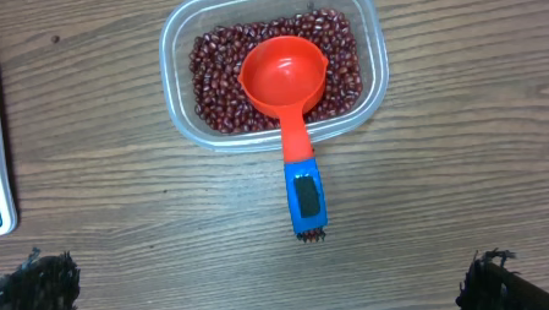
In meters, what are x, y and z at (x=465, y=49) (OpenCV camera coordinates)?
(0.163, -0.090, 0.334)

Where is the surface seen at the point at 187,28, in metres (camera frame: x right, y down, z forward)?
(-0.065, -0.095, 0.294)

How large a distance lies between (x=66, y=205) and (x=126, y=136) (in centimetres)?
8.5

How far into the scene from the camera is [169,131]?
1.176ft

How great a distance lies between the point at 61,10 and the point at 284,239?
0.978 feet

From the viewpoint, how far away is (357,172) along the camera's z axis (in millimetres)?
343

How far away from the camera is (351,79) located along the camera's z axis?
1.013ft

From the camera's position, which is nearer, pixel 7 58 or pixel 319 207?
pixel 319 207

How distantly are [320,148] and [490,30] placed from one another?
177mm

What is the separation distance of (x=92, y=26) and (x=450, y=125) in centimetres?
33.6

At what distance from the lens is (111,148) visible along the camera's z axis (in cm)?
36.3

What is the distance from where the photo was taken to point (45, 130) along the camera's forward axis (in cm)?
36.9

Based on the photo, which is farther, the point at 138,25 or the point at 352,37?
the point at 138,25

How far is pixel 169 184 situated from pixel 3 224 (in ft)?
0.505

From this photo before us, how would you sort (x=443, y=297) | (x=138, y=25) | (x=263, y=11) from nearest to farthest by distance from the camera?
(x=263, y=11) → (x=443, y=297) → (x=138, y=25)

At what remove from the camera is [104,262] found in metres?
0.365

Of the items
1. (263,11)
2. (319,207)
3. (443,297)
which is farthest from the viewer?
(443,297)

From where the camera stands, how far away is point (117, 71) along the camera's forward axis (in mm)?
363

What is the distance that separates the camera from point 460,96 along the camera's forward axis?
1.099 ft

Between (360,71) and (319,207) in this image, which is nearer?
(319,207)

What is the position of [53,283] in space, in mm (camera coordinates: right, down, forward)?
(-47, 27, 86)

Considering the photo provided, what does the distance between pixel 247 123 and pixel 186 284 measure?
6.17 inches

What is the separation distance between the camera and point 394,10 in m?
0.340
